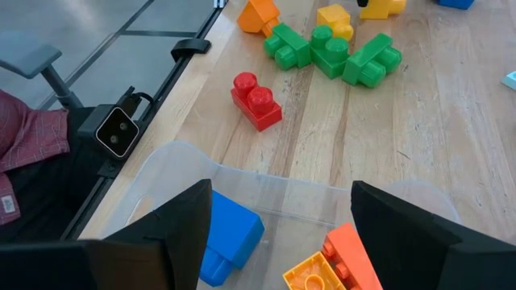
Comparing closeness to the camera, which of these claims is accurate: the blue block at (x=237, y=229) is nearer or the yellow block at (x=334, y=17) is nearer?

the blue block is nearer

If you set aside whichever of the yellow block at (x=334, y=17) and the blue block at (x=237, y=229) is farther from the camera, is the yellow block at (x=334, y=17) what remains?

no

If you listed the objects in the order a Hebrew reader scans a line, which comes last, the orange brick at (x=344, y=253) or the blue block at (x=237, y=229)?

the blue block

If the image is given a quarter turn counterclockwise, would the yellow block at (x=334, y=17) end up below or above the blue block at (x=237, y=229)?

above

